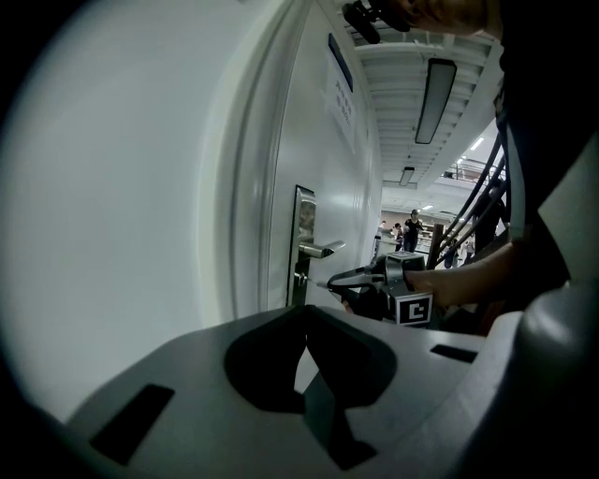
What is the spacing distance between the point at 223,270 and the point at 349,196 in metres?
0.61

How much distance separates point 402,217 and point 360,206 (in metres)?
5.79

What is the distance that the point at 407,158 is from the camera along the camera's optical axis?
2.04m

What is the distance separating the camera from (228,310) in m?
0.16

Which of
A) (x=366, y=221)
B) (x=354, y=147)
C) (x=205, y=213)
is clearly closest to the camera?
(x=205, y=213)

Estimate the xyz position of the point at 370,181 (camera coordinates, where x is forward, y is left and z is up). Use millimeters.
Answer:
(1084, -585, 483)

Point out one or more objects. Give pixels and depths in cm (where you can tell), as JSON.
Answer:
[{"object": "lock plate", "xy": [304, 239], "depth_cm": 30.8}, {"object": "hall", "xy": [413, 229]}]

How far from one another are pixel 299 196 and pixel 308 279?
215 mm

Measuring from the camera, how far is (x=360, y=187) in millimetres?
806

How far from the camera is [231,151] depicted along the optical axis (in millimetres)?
131

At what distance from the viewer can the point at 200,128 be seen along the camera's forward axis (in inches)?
3.83

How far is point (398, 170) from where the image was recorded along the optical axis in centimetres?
258.2

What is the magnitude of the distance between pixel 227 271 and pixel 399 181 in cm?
426.1

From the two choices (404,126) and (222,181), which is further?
(404,126)

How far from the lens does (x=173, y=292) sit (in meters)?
0.10

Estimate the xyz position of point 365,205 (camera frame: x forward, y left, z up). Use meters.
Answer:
(1.024, -0.497, 0.251)

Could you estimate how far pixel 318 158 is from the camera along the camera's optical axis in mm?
328

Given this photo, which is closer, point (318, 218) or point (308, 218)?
point (308, 218)
